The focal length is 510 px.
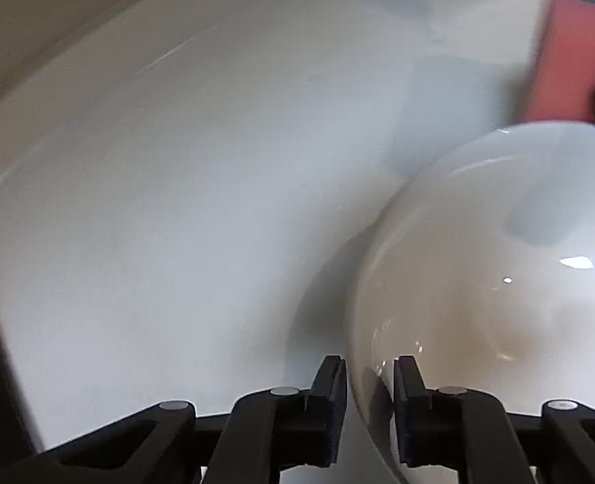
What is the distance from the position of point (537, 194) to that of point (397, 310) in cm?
7.2

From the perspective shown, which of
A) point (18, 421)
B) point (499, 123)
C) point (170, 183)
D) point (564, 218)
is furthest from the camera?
point (170, 183)

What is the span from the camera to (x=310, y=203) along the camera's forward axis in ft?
0.839

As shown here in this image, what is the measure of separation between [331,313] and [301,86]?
0.153 m

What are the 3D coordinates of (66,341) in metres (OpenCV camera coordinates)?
(-0.123, 0.051, 0.246)

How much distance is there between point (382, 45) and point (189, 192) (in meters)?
0.155

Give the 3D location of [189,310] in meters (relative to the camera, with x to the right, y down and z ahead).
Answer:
(-0.052, 0.032, 0.239)

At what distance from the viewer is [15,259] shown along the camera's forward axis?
287 millimetres

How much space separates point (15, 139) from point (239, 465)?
14.17 inches

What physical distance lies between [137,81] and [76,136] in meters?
0.060

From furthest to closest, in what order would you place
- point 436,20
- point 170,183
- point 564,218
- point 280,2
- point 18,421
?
point 280,2 → point 436,20 → point 170,183 → point 18,421 → point 564,218

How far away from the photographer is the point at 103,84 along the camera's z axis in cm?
36.0

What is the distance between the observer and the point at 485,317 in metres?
0.189

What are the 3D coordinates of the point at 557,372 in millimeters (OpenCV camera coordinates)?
(102, 52, 179)

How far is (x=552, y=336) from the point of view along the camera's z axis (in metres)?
0.185

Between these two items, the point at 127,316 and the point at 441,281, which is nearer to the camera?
the point at 441,281

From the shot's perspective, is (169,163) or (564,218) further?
(169,163)

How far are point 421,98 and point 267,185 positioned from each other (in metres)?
0.102

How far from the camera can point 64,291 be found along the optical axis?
264 mm

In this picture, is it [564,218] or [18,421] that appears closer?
[564,218]

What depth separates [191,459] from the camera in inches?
3.51

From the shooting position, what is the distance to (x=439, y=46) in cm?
30.4

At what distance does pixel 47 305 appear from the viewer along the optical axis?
0.261 meters
